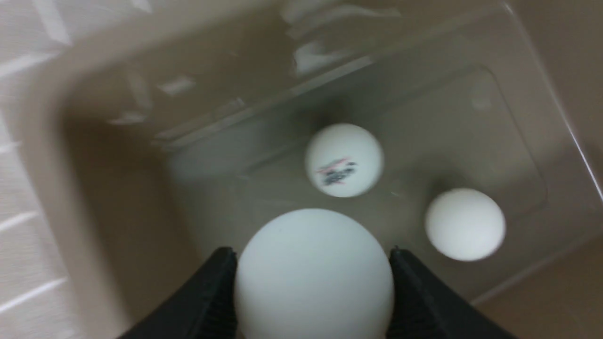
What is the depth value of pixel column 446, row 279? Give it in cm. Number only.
25

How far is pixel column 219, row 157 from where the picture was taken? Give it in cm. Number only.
24

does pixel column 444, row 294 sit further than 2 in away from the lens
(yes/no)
Yes

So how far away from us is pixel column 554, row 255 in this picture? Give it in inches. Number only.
10

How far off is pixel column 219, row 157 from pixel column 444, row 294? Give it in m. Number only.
0.17

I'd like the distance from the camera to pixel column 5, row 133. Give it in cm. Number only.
23

